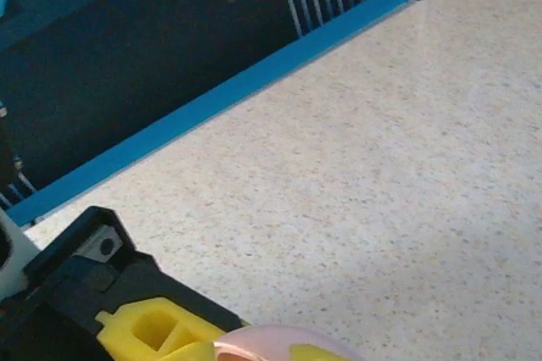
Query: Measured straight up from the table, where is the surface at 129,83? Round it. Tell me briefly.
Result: The surface at 129,83 is 2 inches above the table.
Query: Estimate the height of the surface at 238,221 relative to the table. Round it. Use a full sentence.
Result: Relative to the table, the height of the surface at 238,221 is 0 inches.
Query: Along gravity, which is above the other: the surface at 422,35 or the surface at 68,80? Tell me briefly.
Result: The one that's higher is the surface at 68,80.
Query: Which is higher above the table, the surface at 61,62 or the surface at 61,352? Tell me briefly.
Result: The one that's higher is the surface at 61,352.
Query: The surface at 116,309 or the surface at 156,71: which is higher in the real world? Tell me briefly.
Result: The one that's higher is the surface at 116,309.
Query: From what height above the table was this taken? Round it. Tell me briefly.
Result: The lens's height over the table is 13 inches.
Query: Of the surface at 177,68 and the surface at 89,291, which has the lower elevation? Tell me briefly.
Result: The one that's lower is the surface at 177,68.
